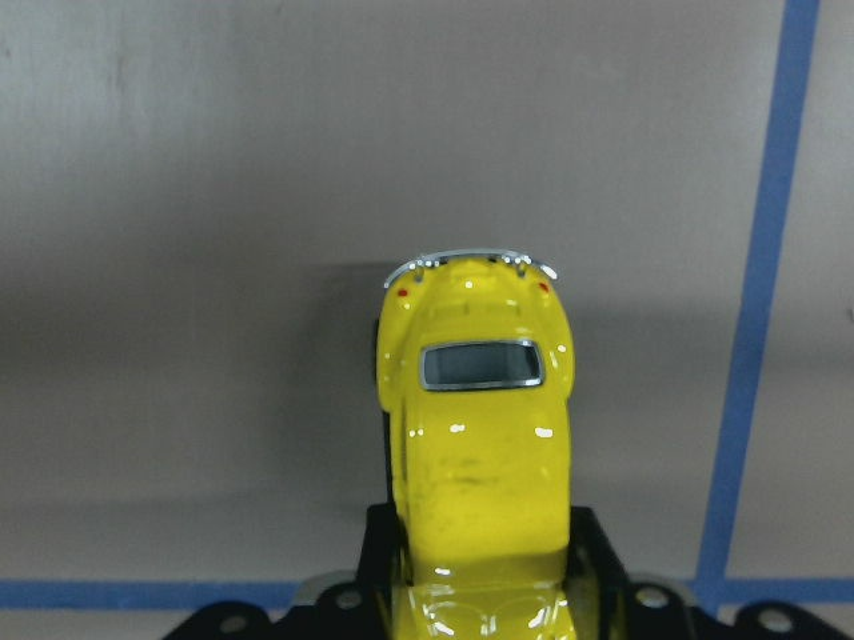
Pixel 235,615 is 3.1 in above the table.
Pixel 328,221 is 0.0 in above the table.
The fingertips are 1.1 in off the table.
